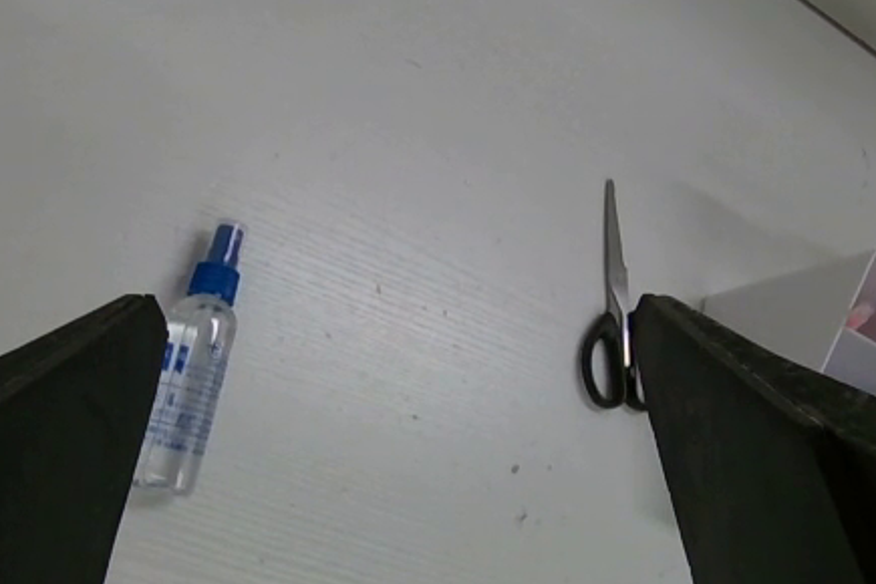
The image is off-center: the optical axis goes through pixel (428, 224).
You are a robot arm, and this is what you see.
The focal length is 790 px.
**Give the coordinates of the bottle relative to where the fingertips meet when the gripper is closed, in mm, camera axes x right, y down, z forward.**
-102, 28, 224

